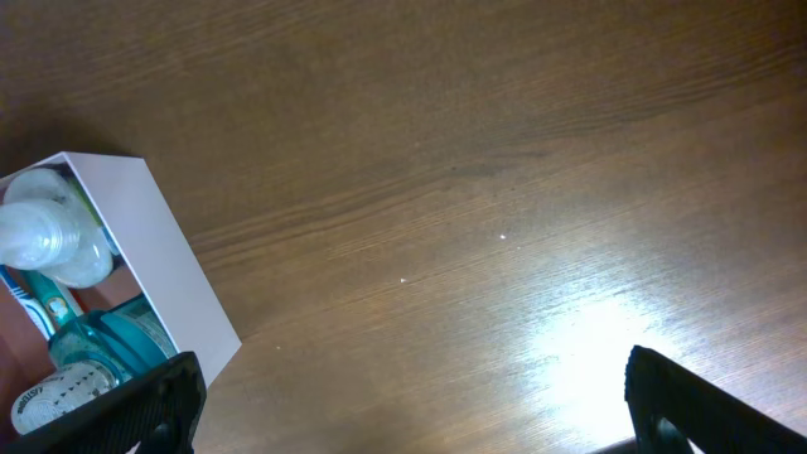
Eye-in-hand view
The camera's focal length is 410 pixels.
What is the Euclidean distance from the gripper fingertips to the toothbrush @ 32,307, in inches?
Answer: 15.8
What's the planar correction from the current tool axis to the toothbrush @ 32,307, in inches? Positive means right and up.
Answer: [-12.4, -5.3]
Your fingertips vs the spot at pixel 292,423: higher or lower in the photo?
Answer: higher
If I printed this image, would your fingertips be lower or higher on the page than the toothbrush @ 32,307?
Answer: lower
